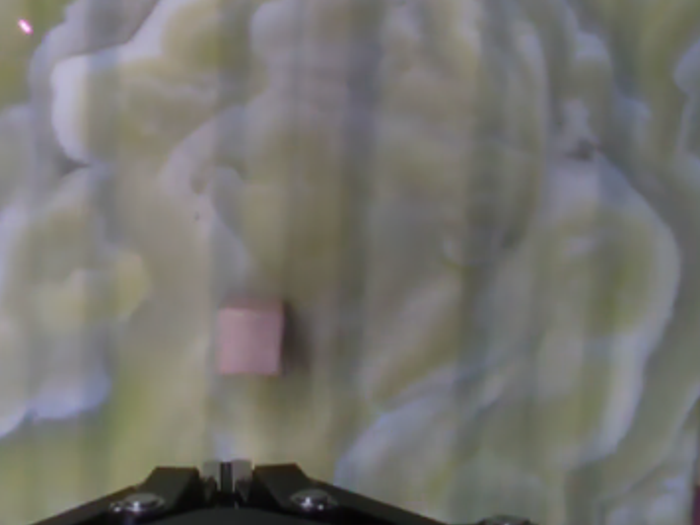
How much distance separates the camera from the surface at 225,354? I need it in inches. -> I'd estimate 10.7 inches.
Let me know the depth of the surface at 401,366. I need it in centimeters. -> Depth: 29.0 centimeters.
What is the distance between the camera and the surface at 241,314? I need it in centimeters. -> It's 27.0 centimeters away.
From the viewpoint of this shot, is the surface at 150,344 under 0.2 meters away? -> No
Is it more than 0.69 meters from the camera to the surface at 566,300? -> No
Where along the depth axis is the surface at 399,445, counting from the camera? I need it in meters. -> The surface at 399,445 sits about 0.294 meters away.
